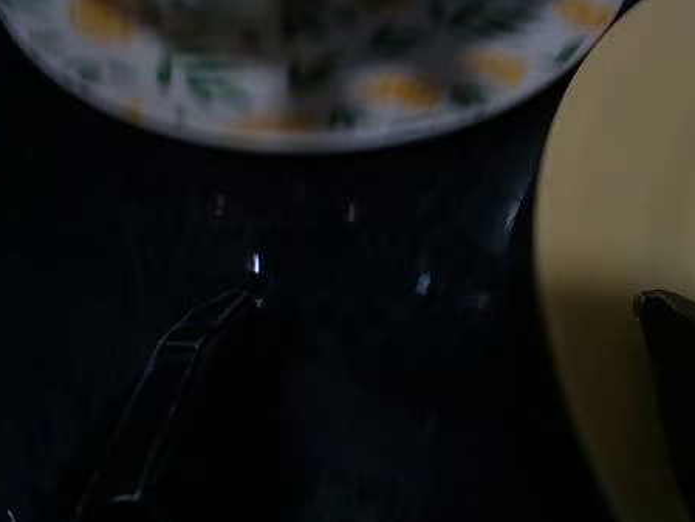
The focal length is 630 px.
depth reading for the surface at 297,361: 11.8 centimeters
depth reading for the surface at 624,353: 9.6 centimeters
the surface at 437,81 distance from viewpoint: 13.9 centimeters
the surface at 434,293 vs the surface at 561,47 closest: the surface at 434,293
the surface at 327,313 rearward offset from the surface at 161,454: 5.3 centimeters
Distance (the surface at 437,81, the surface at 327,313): 5.8 centimeters
